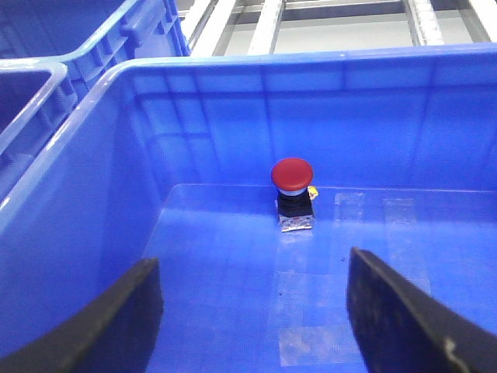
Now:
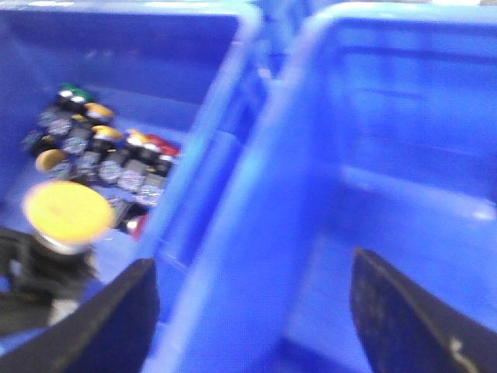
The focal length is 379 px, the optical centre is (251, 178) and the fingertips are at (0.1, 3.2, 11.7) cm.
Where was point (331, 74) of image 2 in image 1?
[134, 118]
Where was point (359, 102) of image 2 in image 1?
[164, 148]
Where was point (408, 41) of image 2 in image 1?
[186, 84]
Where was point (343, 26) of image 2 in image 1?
[137, 74]
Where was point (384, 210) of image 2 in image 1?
[191, 237]
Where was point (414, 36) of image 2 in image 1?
[189, 80]
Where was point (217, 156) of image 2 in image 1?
[12, 173]
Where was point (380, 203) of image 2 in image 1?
[188, 233]
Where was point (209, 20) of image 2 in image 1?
[25, 75]
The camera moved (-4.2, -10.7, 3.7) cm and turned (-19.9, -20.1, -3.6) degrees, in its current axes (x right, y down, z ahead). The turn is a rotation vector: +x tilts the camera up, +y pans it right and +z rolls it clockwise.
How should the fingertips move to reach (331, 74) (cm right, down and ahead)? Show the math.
Same point in image 1: (134, 118)
Lens distortion: small
Corrected for the turn = (134, 118) rotated by (19.9, 20.1, 3.6) degrees = (275, -30)
Shift in y = -30 - 74 = -104 px
Pixels from centre = -30 - 178 = -208 px
Depth = (focal length * move down - pixels from centre * move ahead) / shift = (379 * (-10.7) - (-208) * 3.7) / (-104) = (-4055.3 - (-769.6)) / (-104) = -3285.7 / (-104) = 31.6 cm
Right of the camera = (x - centre x) * depth / focal length = (331 - 251) * 31.6 / 379 = 6.7 cm
Down from the camera = (y - centre y) * depth / focal length = (74 - 178) * 31.6 / 379 = -8.7 cm
Offset = (right, down, depth) - fingertips = (6.7, -8.7, 31.6) - (0.1, 3.2, 11.7) = (6.6, -11.9, 19.9) cm
Between the fingers? no
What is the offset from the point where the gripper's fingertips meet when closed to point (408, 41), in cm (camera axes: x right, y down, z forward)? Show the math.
Same point in image 1: (186, 84)
Lens distortion: small
Corrected for the turn = (186, 84) rotated by (19.9, 20.1, 3.6) degrees = (334, -78)
Shift in y = -78 - 41 = -119 px
Pixels from centre = -78 - 178 = -256 px
Depth = (focal length * move down - pixels from centre * move ahead) / shift = (379 * (-10.7) - (-256) * 3.7) / (-119) = (-4055.3 - (-947.2)) / (-119) = -3108.1 / (-119) = 26.1 cm
Right of the camera: about 10.7 cm
Down from the camera: about -9.3 cm
Offset = (right, down, depth) - fingertips = (10.7, -9.3, 26.1) - (0.1, 3.2, 11.7) = (10.6, -12.5, 14.4) cm
Between the fingers? no
